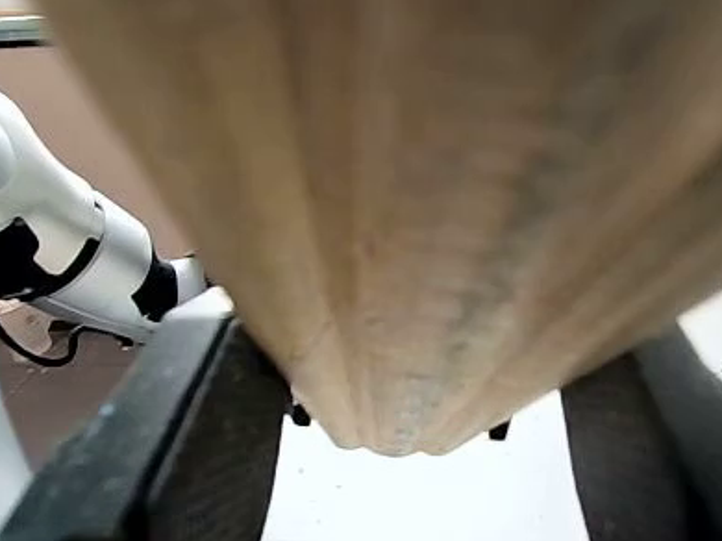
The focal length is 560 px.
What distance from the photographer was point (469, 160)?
0.150 feet

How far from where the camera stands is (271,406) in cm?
8.5

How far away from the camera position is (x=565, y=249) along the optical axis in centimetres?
5.3

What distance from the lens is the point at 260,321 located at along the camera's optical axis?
0.073 meters

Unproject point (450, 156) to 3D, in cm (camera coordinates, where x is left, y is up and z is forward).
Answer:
(-0.7, 0.9, 4.6)

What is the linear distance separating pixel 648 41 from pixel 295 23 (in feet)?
0.081

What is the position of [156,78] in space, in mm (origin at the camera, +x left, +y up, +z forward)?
(15, 14, 44)

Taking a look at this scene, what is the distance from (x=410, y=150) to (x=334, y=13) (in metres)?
0.012

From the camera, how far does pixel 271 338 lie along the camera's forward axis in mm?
77

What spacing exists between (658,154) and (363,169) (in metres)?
0.025

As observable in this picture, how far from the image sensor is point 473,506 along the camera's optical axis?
1.260 feet

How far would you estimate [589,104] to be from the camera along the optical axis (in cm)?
4.1

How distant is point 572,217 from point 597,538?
50 mm

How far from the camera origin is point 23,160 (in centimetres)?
33.5

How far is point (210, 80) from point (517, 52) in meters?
0.023

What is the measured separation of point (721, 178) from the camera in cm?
4.5

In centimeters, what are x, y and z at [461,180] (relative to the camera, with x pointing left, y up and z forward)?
(-0.9, 0.8, 4.7)
